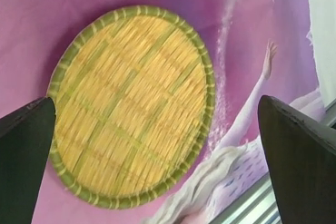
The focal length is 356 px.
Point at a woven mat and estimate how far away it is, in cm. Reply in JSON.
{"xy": [132, 105], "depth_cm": 32.0}
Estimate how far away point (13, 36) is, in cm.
25.5
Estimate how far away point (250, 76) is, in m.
0.42
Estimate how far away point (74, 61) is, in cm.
27.0
